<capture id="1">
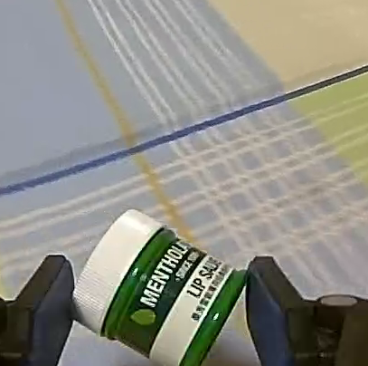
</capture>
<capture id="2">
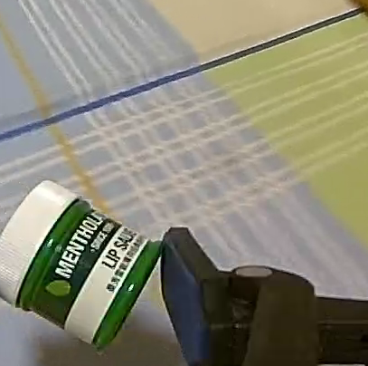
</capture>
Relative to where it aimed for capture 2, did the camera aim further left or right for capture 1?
Left
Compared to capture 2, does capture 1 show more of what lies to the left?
Yes
